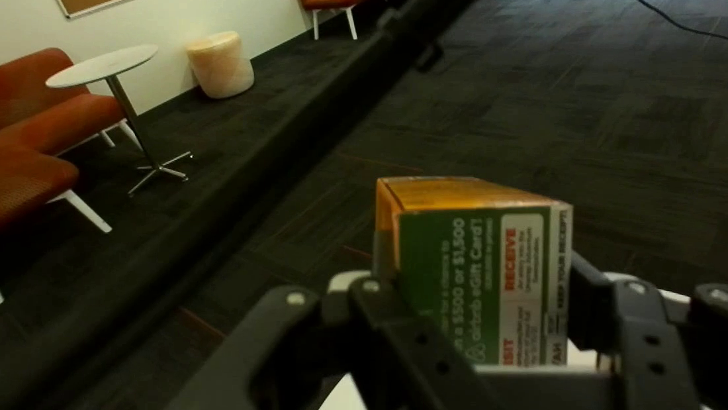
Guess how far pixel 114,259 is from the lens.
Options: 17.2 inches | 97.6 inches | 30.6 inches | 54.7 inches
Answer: 97.6 inches
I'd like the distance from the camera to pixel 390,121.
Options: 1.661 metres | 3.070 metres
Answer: 3.070 metres
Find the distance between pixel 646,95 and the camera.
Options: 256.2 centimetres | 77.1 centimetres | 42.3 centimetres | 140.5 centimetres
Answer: 256.2 centimetres
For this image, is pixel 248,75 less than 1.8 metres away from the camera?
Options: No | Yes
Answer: No
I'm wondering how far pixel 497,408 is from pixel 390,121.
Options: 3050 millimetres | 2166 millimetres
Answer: 3050 millimetres
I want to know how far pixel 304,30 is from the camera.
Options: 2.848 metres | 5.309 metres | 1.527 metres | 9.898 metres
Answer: 5.309 metres
